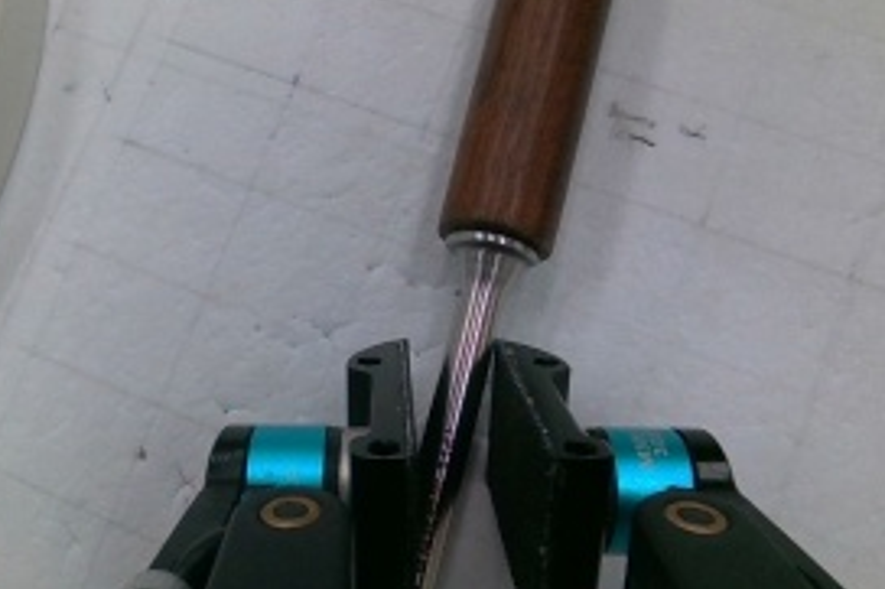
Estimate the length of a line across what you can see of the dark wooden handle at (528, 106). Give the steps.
True size ≈ 1.7 cm
Opposite edges: (473, 94), (581, 119)
Size in the image = √((581 − 473)² + (119 − 94)²) = 111 px
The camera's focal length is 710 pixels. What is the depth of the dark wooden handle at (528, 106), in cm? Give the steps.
Depth = focal length × true size ÷ size in the image = 710 × 1.7 ÷ 111 = 10.9 cm
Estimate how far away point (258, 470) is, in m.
0.074
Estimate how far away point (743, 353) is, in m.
0.109
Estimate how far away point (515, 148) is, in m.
0.104
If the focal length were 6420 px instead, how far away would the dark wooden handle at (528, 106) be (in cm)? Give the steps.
Depth = focal length × true size ÷ size in the image = 6420 × 1.7 ÷ 111 = 98.3 cm
